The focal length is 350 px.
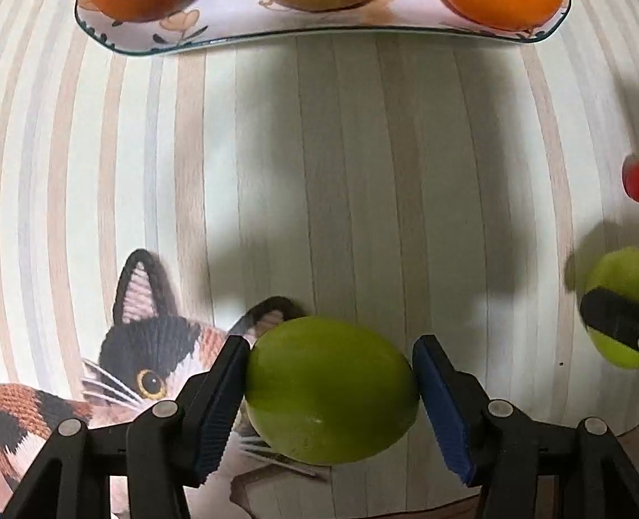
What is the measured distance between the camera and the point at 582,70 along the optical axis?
13.7 centimetres

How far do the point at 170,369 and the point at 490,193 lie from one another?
0.541ft

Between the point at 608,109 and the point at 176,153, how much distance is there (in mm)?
243

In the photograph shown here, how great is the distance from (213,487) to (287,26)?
224 mm

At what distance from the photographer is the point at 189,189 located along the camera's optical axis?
0.451ft

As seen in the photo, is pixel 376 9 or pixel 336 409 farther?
pixel 376 9

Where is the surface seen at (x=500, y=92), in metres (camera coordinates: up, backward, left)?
(0.082, -0.137, -0.089)

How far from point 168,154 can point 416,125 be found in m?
0.110

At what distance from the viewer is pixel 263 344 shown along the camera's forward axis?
0.104 metres

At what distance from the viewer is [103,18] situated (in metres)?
0.110

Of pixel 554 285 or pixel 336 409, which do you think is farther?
pixel 554 285

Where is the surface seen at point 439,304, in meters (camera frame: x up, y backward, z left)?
(-0.019, -0.140, -0.051)

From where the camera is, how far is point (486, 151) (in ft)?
0.454

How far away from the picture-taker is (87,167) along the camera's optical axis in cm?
13.6

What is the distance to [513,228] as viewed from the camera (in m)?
0.140

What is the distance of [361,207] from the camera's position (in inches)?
5.45

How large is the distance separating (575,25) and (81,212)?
30.9cm

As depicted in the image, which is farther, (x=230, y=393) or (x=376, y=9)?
(x=376, y=9)

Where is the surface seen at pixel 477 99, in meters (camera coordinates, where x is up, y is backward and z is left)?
(0.075, -0.137, -0.074)

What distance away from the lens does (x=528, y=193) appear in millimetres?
139

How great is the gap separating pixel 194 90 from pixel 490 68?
0.473 feet
